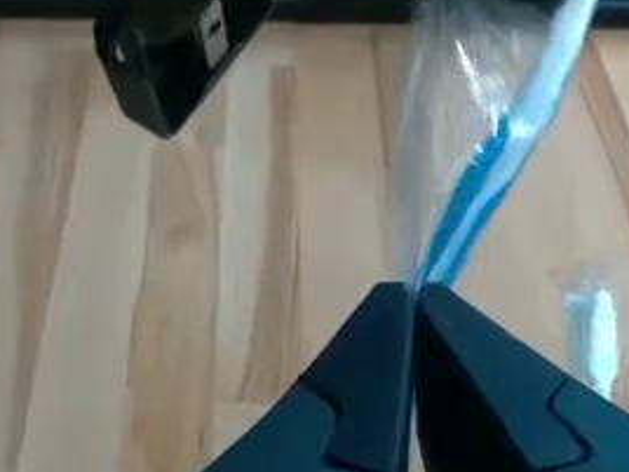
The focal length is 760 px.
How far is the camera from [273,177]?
45.2 cm

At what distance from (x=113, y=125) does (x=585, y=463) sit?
1.447ft

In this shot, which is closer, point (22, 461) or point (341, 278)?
point (22, 461)

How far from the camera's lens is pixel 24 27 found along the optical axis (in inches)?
20.19

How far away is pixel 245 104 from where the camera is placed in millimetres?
483

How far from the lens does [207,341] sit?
391 millimetres

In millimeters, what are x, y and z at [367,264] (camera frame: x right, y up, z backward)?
(29, -15, -421)

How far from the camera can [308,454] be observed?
0.063m

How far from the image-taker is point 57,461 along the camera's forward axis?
1.167 feet

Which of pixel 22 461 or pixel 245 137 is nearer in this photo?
pixel 22 461

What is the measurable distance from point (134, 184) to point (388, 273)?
0.506ft

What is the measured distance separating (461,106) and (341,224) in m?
0.309

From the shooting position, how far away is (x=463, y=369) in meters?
0.080

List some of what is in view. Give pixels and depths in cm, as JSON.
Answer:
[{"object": "toothbrush", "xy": [508, 130], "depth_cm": 12.5}]

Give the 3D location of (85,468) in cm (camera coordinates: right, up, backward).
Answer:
(-10.2, -10.4, -35.4)

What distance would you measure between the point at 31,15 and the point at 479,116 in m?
0.468

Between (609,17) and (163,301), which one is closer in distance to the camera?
(163,301)

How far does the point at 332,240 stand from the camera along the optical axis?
428mm
